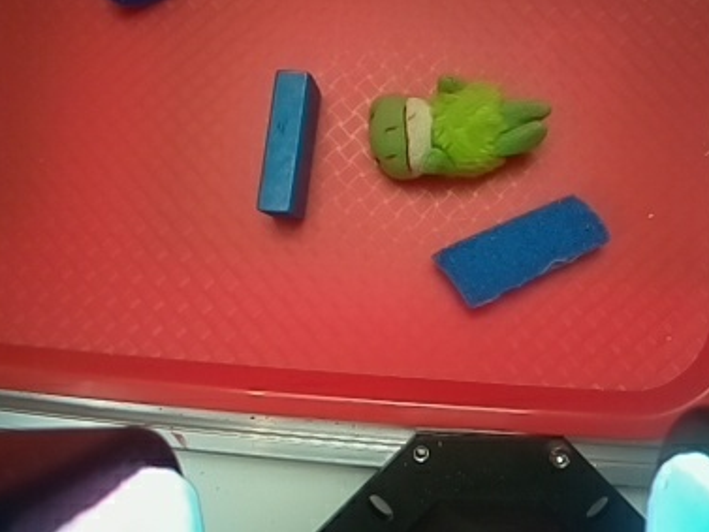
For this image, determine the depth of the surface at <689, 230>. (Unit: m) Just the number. 0.274
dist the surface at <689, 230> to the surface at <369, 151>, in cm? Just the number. 15.3
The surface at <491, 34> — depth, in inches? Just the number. 11.3
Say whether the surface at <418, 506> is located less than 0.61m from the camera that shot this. yes
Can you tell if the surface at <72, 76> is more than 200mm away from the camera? yes
